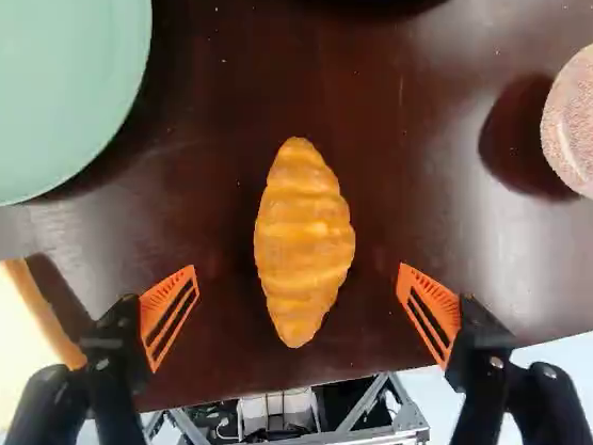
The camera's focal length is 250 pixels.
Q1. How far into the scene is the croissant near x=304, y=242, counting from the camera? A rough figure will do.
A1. 15 cm

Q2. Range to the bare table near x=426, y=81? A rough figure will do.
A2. 18 cm

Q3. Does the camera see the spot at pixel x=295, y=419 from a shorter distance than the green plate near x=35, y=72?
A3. no

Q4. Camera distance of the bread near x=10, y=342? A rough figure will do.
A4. 18 cm

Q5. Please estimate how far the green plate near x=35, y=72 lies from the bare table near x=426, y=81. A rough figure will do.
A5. 28 cm

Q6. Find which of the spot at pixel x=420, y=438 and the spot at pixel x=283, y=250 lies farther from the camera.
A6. the spot at pixel x=420, y=438

